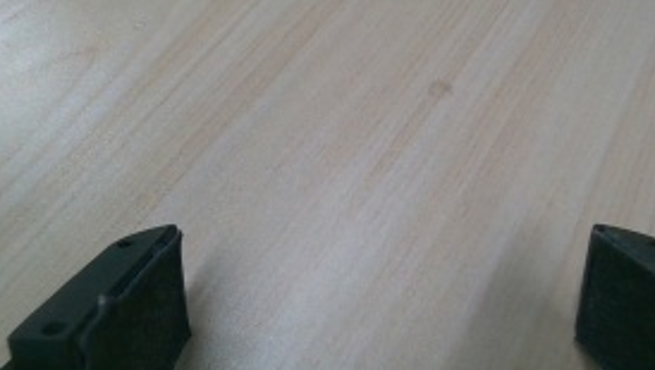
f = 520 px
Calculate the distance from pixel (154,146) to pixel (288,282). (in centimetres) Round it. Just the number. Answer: 5
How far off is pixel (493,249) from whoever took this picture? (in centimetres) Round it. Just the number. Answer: 11
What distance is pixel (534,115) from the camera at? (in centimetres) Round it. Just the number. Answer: 13
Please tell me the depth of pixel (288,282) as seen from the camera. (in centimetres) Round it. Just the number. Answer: 11
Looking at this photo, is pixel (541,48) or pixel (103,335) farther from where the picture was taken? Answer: pixel (541,48)
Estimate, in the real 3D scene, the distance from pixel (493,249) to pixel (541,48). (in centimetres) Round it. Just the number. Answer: 7
